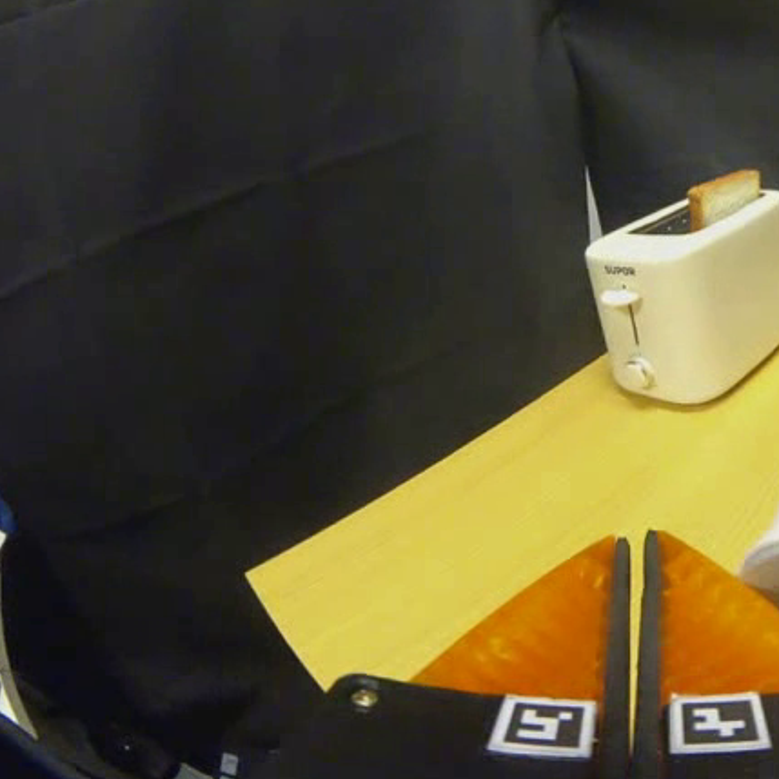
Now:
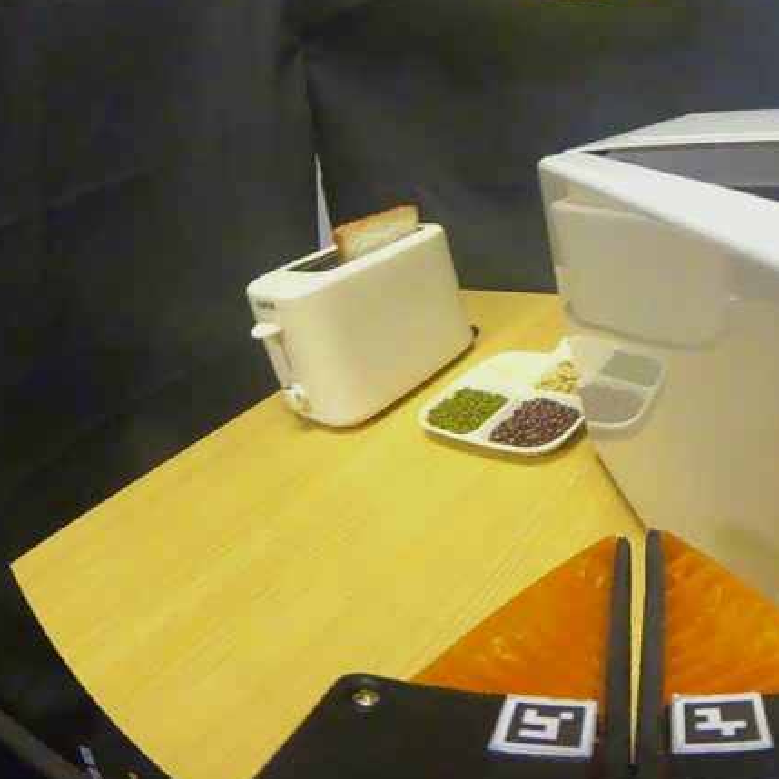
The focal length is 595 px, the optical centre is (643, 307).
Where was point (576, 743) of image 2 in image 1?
on the gripper
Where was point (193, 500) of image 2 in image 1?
[505, 489]
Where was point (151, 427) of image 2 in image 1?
[398, 405]
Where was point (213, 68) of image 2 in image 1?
[467, 31]
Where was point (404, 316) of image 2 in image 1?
[756, 286]
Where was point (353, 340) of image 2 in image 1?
[716, 309]
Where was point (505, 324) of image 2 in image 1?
out of view
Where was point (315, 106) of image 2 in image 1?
[580, 75]
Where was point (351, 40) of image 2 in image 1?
[620, 7]
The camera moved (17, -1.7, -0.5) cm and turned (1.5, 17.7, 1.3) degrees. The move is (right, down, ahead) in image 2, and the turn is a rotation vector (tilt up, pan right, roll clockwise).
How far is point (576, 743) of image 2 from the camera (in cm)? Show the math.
Match in image 1: it moves with the camera, so can't triangulate
Estimated depth ≈ 5.9 cm
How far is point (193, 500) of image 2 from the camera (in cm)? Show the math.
Match in image 1: (505, 489)
Lens distortion: too large to triangulate
Estimated depth ≈ 39.6 cm
